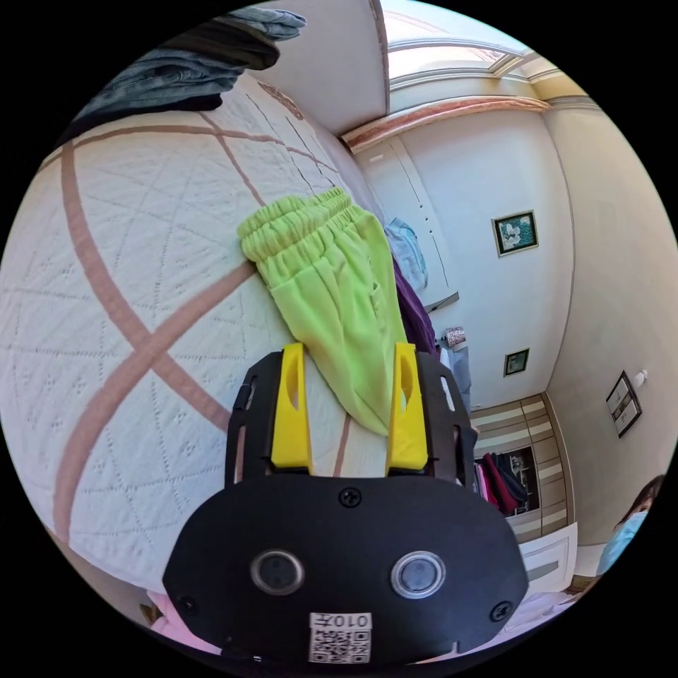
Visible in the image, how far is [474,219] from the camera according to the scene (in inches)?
66.43

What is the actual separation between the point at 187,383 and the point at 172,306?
4.9cm

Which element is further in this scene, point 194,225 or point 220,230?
point 220,230

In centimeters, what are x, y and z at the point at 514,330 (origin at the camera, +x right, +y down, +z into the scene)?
(275.2, -24.7, 242.6)

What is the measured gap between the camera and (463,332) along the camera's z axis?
251.6cm

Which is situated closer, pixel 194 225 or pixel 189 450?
pixel 189 450

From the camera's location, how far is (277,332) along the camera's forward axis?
0.586 ft

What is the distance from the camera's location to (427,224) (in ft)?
6.071

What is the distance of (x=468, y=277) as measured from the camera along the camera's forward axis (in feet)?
7.089

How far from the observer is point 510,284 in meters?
2.036

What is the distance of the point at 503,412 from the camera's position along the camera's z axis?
3.467 meters

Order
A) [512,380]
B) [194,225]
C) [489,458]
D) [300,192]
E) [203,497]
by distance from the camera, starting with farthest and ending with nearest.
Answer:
[512,380]
[489,458]
[300,192]
[194,225]
[203,497]

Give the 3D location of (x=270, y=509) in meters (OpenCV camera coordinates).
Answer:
(-0.020, 0.046, 0.042)

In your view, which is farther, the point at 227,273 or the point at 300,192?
the point at 300,192

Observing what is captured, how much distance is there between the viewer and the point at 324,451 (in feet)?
0.615

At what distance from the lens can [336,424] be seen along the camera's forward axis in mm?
220

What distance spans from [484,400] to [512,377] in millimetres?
835

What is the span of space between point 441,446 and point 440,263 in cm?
256.1

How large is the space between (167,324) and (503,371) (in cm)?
432.0

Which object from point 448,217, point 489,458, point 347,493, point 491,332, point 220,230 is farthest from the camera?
point 491,332

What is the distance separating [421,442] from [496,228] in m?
2.800

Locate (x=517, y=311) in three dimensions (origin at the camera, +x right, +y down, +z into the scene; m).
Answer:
(2.617, -0.515, 2.222)

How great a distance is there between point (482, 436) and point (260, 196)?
5102mm
